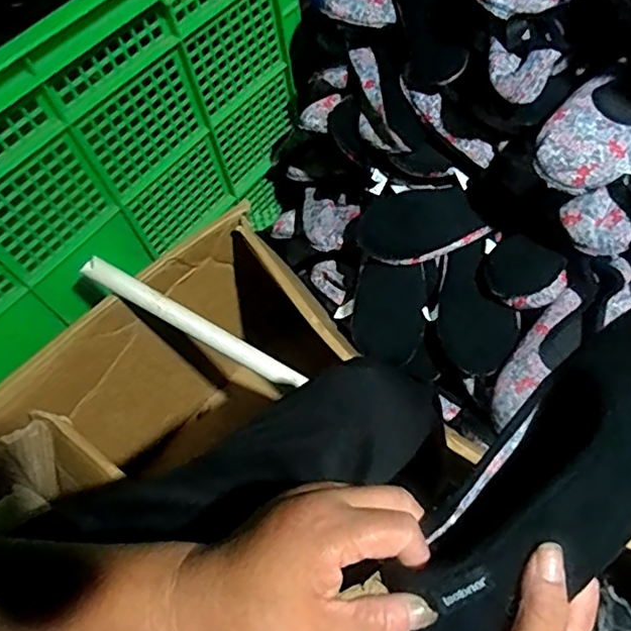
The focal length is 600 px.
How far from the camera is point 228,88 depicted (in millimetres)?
783

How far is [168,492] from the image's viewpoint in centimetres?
44.1

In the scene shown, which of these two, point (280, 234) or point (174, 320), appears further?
point (280, 234)

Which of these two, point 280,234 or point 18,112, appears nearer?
point 18,112

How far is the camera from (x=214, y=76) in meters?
0.752

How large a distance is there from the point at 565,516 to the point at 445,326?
42.6cm

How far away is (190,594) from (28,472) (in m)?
0.491

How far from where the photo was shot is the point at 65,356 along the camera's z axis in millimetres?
680

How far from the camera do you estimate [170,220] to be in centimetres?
83.8

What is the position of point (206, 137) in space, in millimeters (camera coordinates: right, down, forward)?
(-145, -239, 796)

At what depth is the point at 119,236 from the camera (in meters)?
0.773

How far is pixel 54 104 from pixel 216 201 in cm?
31.4

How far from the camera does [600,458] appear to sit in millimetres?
306

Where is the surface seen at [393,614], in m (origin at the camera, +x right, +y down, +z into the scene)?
(0.038, 0.144, 0.294)

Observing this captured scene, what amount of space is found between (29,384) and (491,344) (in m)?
0.533

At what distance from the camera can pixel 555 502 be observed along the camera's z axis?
307 millimetres

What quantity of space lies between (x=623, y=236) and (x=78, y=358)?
2.070 ft

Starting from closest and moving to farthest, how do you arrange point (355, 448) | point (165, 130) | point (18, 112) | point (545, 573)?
point (545, 573) < point (355, 448) < point (18, 112) < point (165, 130)

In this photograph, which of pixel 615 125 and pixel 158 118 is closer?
pixel 615 125

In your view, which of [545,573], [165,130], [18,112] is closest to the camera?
[545,573]

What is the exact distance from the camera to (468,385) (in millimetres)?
702

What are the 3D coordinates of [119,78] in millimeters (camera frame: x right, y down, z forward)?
(-210, -257, 643)

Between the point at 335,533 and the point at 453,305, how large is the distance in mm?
492
